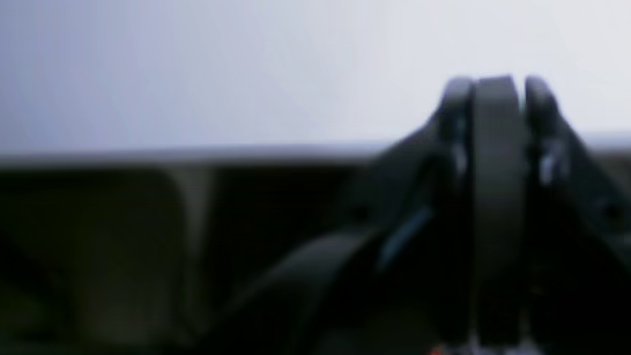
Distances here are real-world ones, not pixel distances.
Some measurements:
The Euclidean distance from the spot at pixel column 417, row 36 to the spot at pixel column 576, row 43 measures 6 cm.
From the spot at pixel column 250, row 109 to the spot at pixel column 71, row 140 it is 8 cm.
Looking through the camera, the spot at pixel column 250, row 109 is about 24 cm away.
